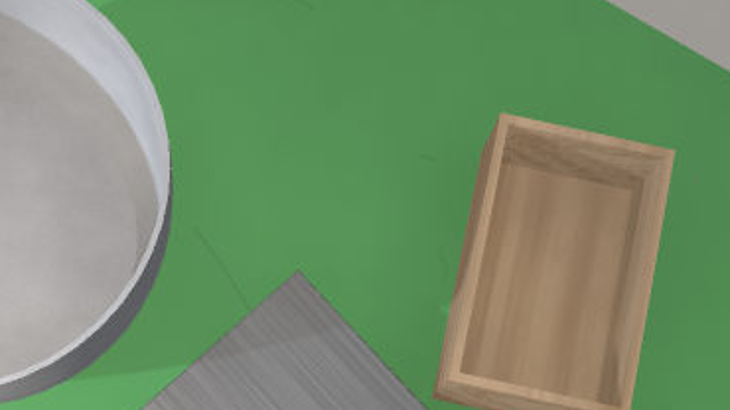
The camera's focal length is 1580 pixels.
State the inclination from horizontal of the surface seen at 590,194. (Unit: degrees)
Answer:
1
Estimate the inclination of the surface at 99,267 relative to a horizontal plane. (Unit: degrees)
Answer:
0
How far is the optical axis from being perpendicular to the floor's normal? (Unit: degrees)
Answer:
75
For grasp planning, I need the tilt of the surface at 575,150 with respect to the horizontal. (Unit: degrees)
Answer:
90
